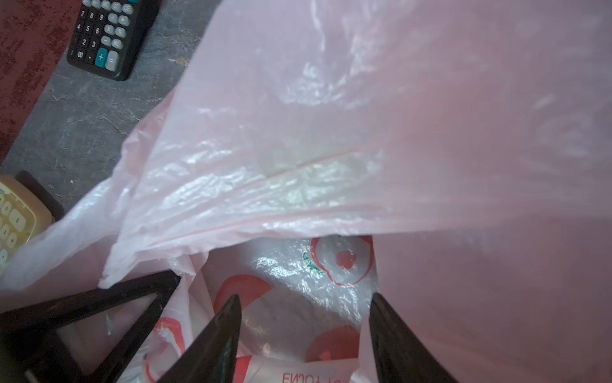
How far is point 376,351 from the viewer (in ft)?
0.283

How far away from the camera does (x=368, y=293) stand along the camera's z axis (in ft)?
0.534

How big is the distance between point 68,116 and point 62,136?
0.090ft

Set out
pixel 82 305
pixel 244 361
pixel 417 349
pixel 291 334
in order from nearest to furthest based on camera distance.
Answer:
pixel 417 349 → pixel 82 305 → pixel 244 361 → pixel 291 334

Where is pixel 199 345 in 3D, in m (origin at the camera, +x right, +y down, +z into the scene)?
(-0.032, 0.046, 0.067)

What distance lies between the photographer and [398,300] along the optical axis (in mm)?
149

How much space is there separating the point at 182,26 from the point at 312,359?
1.206 feet

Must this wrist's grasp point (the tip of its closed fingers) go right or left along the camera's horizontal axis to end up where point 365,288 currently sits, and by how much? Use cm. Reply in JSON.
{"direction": "right", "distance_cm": 4.9}

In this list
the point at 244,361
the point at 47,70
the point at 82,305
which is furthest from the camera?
the point at 47,70

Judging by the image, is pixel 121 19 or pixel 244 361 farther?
pixel 121 19

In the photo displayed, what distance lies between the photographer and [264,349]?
0.572ft

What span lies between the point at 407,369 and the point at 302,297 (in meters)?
0.121

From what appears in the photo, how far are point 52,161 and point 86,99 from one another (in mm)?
90

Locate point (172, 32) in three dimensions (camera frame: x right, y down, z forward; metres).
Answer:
(-0.166, -0.185, 0.275)

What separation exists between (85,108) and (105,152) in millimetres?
83

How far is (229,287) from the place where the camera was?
191 mm

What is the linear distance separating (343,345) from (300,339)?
1.29 inches

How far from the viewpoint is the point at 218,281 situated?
0.195 meters

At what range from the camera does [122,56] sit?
0.876 ft

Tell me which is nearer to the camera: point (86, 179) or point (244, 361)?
point (244, 361)

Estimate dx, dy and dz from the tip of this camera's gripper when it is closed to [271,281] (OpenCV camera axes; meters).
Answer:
(-0.025, 0.025, 0.089)

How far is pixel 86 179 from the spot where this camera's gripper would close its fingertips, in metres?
0.323

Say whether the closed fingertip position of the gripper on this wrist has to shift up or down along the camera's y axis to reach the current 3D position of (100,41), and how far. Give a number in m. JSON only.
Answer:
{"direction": "up", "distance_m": 0.226}

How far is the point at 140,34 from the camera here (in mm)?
277

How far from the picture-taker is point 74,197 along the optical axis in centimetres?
26.5

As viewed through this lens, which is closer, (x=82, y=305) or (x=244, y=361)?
(x=82, y=305)

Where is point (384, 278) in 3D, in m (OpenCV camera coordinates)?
(0.059, 0.062, 0.156)
